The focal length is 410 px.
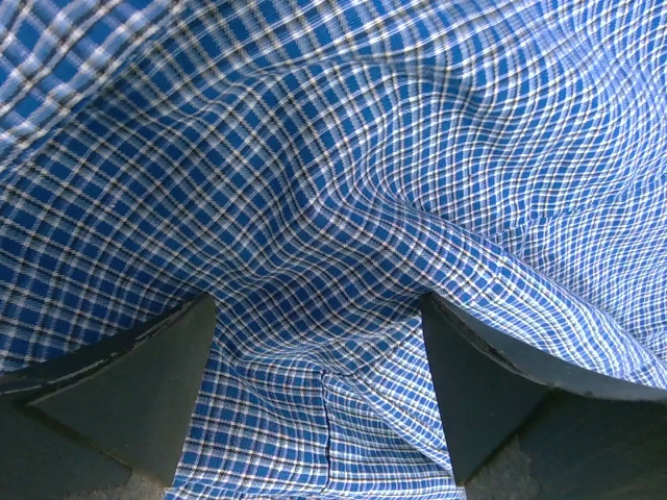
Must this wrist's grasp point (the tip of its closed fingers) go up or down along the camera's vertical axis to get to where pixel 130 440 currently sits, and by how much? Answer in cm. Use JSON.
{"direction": "down", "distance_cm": 2.4}

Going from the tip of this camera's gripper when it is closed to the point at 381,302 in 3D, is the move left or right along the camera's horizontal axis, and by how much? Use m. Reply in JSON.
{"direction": "right", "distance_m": 0.024}

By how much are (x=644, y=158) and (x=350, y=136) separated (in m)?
0.153

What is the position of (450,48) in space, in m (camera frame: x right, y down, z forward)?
(0.037, -0.064, 0.127)

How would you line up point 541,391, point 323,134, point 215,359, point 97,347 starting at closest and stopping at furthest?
point 541,391
point 97,347
point 323,134
point 215,359

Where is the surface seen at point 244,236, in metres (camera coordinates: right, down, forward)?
(-0.029, -0.006, 0.137)

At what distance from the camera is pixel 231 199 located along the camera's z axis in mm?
131

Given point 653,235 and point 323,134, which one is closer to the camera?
point 323,134

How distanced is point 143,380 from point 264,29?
9.4cm

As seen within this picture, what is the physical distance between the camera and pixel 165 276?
138 mm

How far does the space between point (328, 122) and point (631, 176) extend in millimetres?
159

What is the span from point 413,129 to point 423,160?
0.013m

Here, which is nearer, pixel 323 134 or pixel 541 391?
pixel 541 391

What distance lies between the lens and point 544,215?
0.191 meters

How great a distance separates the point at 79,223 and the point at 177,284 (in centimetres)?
3.5

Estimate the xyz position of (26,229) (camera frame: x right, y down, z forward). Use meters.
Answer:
(-0.087, -0.007, 0.115)

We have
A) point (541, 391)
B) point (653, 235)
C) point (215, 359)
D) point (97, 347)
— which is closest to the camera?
point (541, 391)

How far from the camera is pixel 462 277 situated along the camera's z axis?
14.9 cm

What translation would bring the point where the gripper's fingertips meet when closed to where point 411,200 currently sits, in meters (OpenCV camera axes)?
(0.035, -0.038, 0.006)

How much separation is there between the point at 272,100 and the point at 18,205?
0.077 metres

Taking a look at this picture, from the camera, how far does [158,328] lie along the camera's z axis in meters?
0.106

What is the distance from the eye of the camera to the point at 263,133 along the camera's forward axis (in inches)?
4.93

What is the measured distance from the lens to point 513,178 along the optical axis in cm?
17.2

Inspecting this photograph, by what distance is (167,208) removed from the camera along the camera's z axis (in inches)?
5.03

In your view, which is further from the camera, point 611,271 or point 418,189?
point 611,271

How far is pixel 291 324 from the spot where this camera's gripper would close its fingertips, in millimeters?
13

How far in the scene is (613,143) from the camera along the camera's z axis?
0.171 metres
